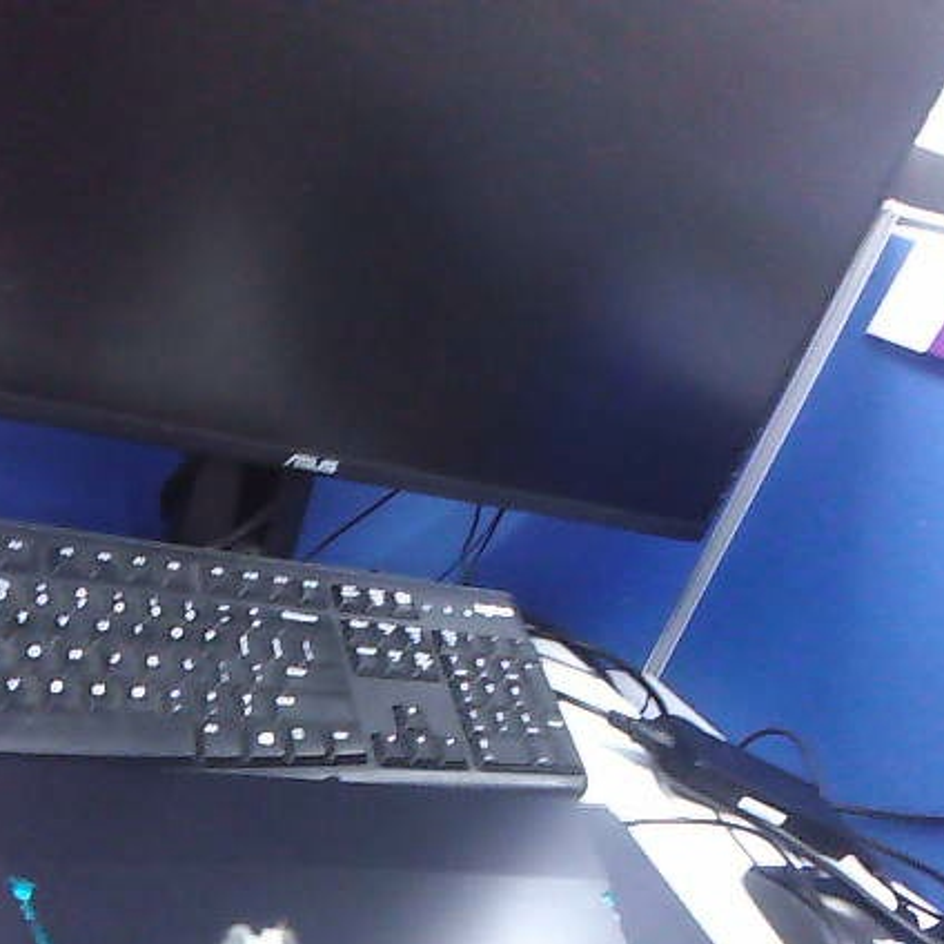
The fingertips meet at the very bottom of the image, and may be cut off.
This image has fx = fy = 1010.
Q: Tell me how much farther the gripper must advance to line up with the lid at pixel (361, 893). Round it. Tell me briefly.
A: The lid at pixel (361, 893): 22 cm.
Q: What's the horizontal offset of the lid at pixel (361, 893) from the tool tip in this view? Round it. Tell me briefly.
A: 1 cm right.
